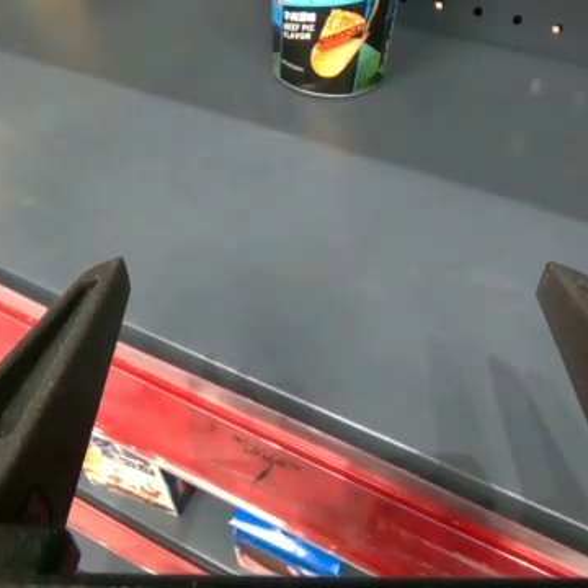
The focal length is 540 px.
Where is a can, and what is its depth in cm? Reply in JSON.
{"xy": [329, 31], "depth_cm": 26.6}
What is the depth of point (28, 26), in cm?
31.6
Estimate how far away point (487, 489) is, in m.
0.159
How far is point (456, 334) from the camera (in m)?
0.191
